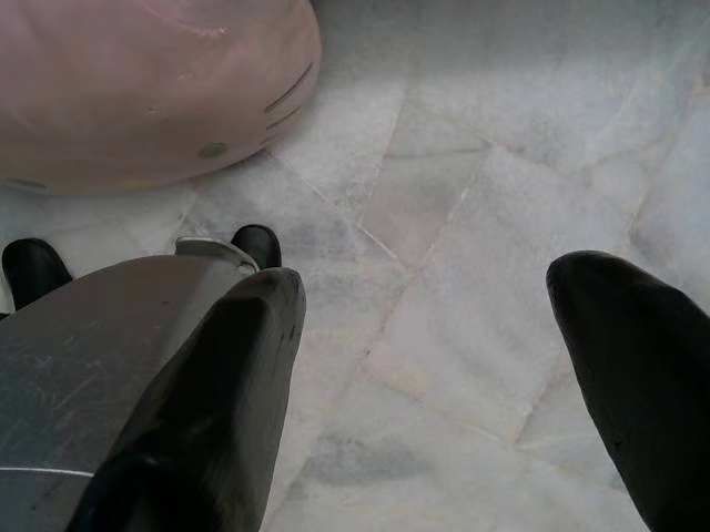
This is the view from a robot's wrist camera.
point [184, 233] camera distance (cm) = 58.6
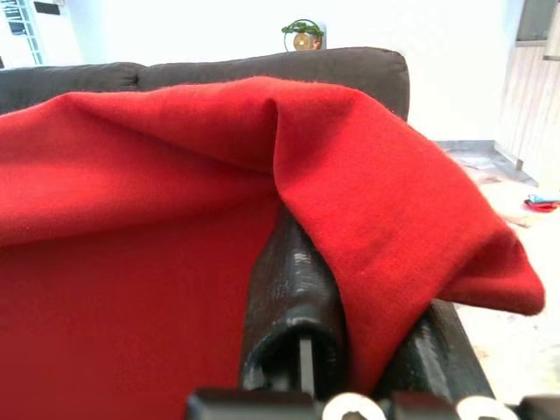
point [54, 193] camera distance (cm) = 9.2
